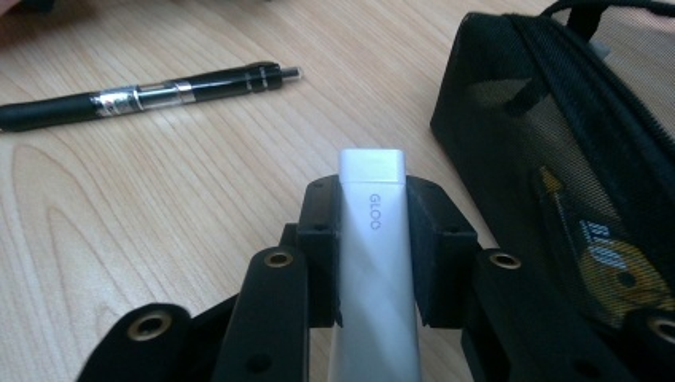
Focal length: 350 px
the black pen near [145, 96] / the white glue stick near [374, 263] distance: 13 centimetres
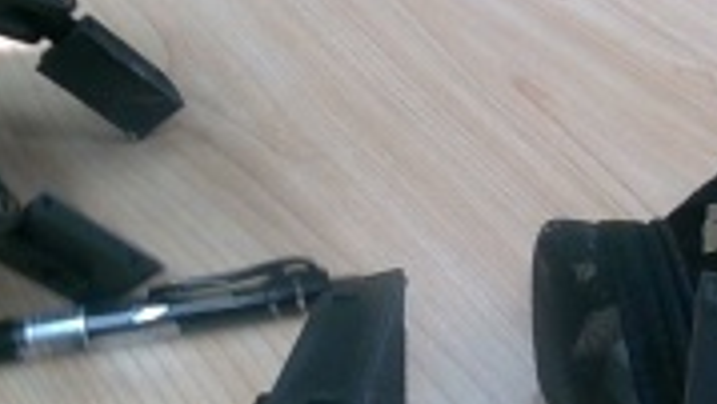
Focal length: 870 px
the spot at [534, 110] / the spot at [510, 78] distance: 2 centimetres
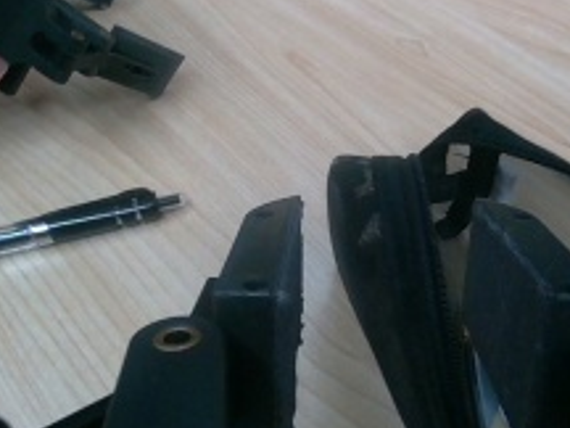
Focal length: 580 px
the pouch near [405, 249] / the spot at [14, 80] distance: 19 centimetres
